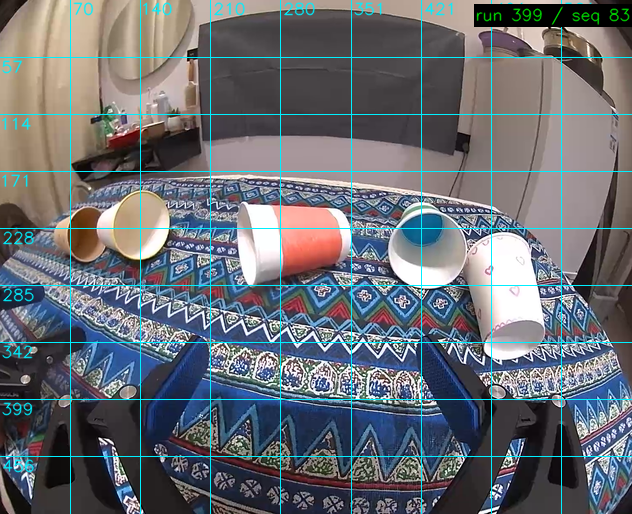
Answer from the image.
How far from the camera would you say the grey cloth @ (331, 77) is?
Somewhere near 88.7 centimetres.

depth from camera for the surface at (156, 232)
Roughly 25.8 centimetres.

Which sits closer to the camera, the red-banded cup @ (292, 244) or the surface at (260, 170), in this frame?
The red-banded cup @ (292, 244) is in front.

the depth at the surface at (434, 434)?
Somewhere near 11.8 centimetres.

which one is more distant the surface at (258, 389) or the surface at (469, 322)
That's the surface at (469, 322).

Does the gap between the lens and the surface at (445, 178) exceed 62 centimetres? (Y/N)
Y

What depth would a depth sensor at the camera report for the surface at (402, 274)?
I'd estimate 24.2 centimetres.

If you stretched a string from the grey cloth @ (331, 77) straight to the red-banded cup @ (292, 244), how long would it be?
About 100.5 centimetres apart.

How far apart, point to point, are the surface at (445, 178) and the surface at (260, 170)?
About 86.9 centimetres, straight-line.

